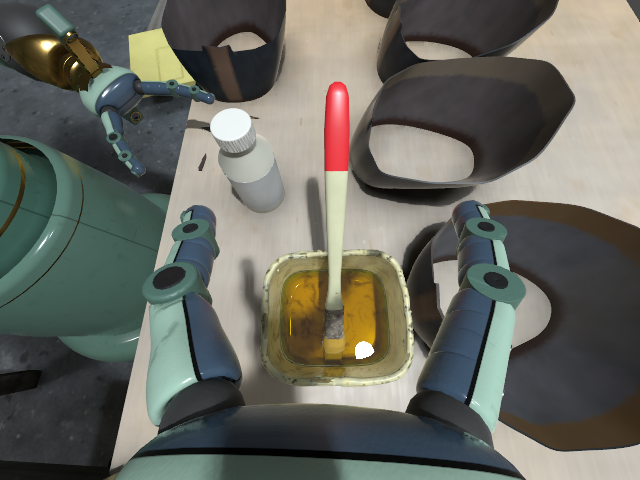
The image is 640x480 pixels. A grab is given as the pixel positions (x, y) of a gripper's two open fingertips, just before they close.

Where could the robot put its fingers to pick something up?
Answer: [[210, 169], [279, 140]]

